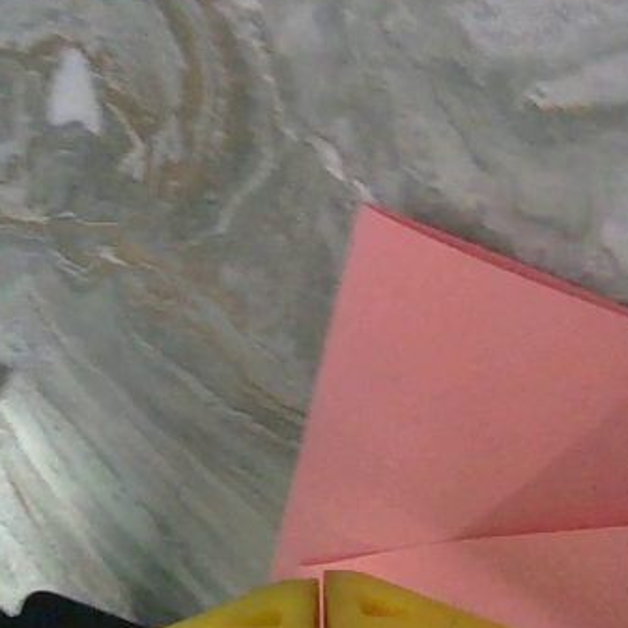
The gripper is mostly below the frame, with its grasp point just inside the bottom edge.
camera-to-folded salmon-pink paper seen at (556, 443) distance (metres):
0.096
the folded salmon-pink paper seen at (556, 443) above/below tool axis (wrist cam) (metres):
up 0.018
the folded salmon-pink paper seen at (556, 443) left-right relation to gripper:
right
